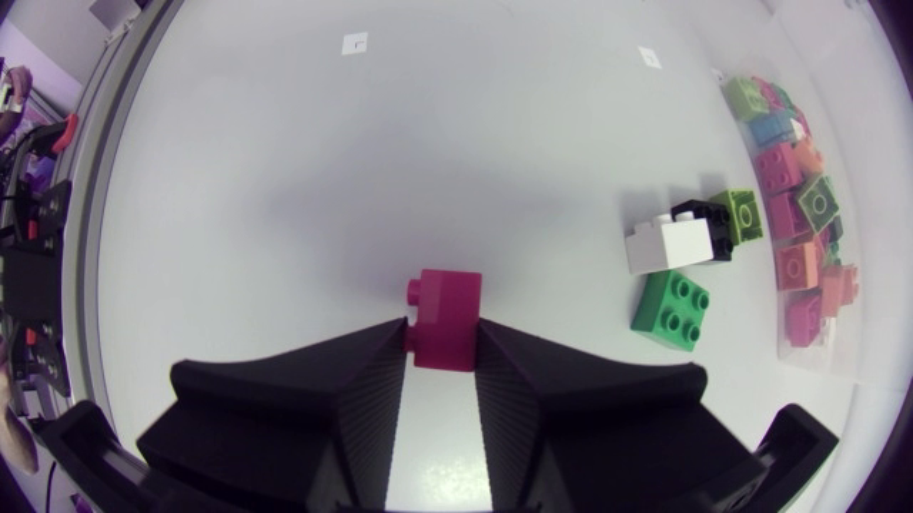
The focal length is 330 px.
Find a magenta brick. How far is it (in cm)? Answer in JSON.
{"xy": [445, 319], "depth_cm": 10.2}
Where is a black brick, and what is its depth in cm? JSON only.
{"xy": [702, 214], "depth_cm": 12.6}
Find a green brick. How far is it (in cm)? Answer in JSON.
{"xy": [672, 308], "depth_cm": 11.9}
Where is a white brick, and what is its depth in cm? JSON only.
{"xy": [668, 245], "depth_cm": 11.2}
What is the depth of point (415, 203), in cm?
14.6
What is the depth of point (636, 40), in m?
0.171
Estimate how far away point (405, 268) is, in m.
0.141
